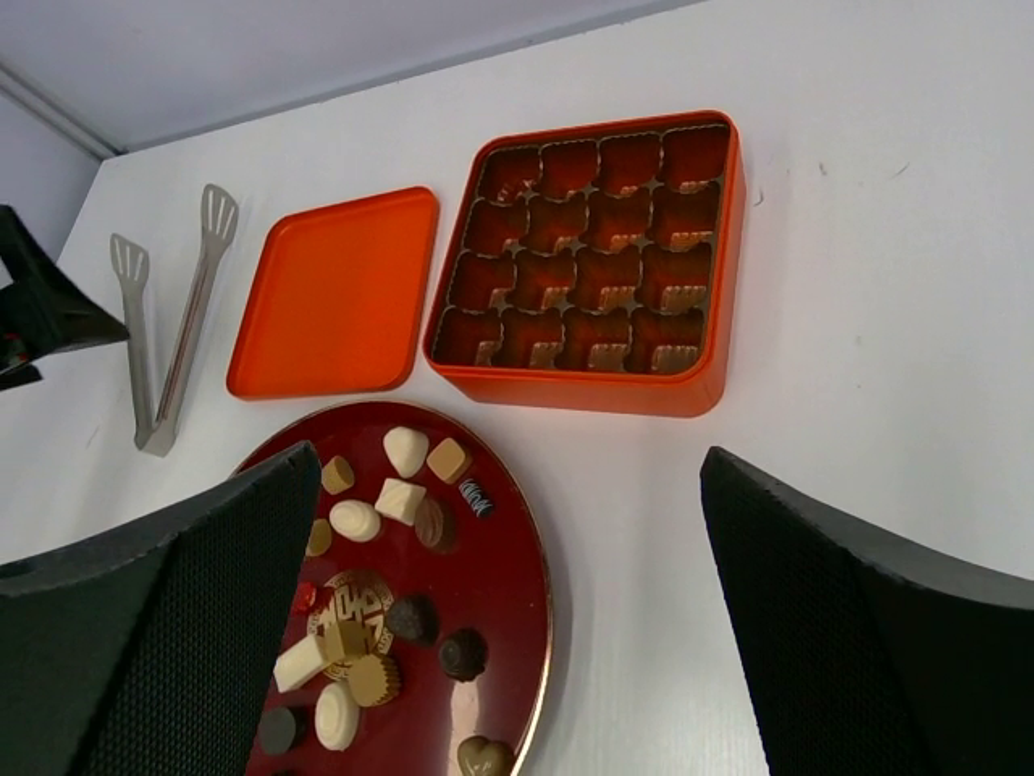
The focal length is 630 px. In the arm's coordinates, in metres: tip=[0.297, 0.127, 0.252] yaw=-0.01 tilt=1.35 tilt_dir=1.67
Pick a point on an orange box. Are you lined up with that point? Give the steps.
Orange box: at (648, 193)
Spot straight below the gripper: (691, 596)
Error right in the picture ≈ 0.009 m, after correcting for the viewing angle (in raw pixels, the point is left of the landing spot)
Error up in the picture ≈ 0.236 m
Picture right, in the arm's axes = (cos(yaw), sin(yaw)) = (cos(-0.01), sin(-0.01)) = (1.000, -0.010)
Picture up, in the arm's axes = (-sin(yaw), cos(yaw)) = (0.010, 1.000)
Move = error right * picture right + error up * picture up = 0.009 * (1.000, -0.010) + 0.236 * (0.010, 1.000) = (0.011, 0.236) m
New position = tip + move = (0.297, 0.127) + (0.011, 0.236) = (0.308, 0.363) m
Distance to move = sqrt(0.011^2 + 0.236^2) = 0.236 m
Lined up (within 0.02 m)? 0.236 >= 0.02, so no
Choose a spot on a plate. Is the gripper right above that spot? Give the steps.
Plate: at (490, 586)
Spot straight below the gripper: (691, 596)
Error right in the picture ≈ -0.120 m
Error up in the picture ≈ 0.011 m
Picture right, in the arm's axes = (cos(yaw), sin(yaw)) = (cos(-0.01), sin(-0.01)) = (1.000, -0.010)
Picture up, in the arm's axes = (-sin(yaw), cos(yaw)) = (0.010, 1.000)
Move = error right * picture right + error up * picture up = -0.120 * (1.000, -0.010) + 0.011 * (0.010, 1.000) = (-0.120, 0.012) m
New position = tip + move = (0.297, 0.127) + (-0.120, 0.012) = (0.177, 0.139) m
Distance to move = sqrt((-0.120)^2 + 0.012^2) = 0.121 m
Lined up (within 0.02 m)? 0.121 >= 0.02, so no
